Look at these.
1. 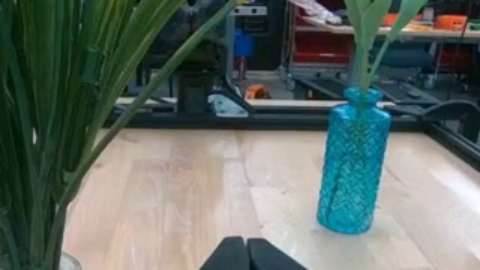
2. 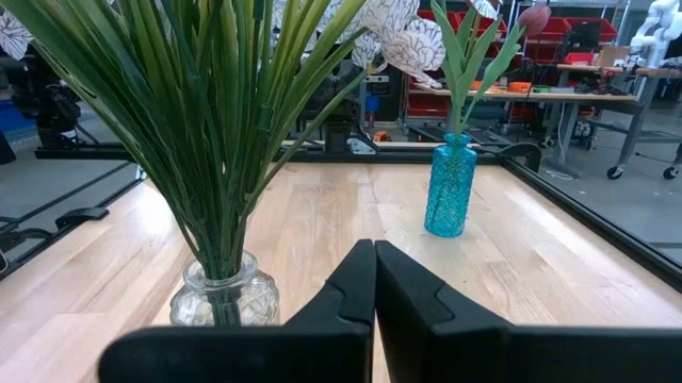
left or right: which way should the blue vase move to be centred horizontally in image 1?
left
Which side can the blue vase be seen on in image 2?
right
